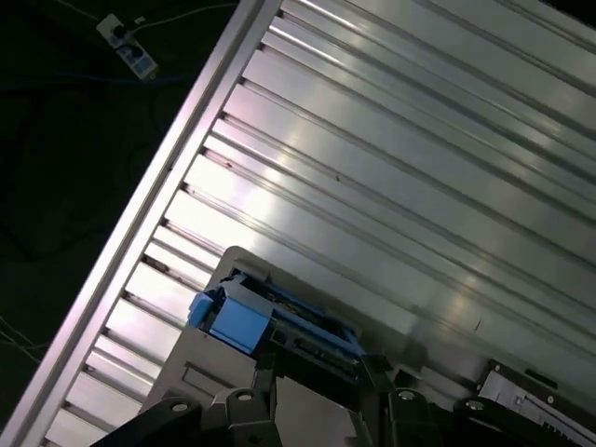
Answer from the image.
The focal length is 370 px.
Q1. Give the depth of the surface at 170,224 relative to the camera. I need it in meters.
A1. About 0.362 meters.

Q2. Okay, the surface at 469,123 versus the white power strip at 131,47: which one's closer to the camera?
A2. The surface at 469,123.

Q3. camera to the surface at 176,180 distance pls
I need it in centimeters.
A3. About 36.0 centimeters.

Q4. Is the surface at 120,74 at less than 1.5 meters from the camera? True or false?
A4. True.

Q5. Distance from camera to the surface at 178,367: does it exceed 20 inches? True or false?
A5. False.

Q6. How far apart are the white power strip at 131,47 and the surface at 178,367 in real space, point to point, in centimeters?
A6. About 117.5 centimeters.

